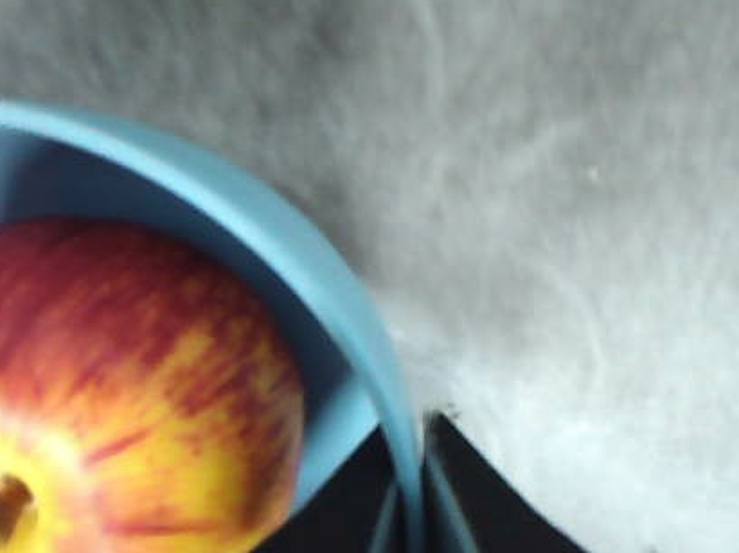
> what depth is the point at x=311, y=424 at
About 156mm.
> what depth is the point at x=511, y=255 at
About 153mm.
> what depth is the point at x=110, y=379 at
About 118mm.
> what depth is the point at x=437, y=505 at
About 104mm.
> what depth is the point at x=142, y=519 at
About 115mm.
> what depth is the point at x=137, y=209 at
About 144mm.
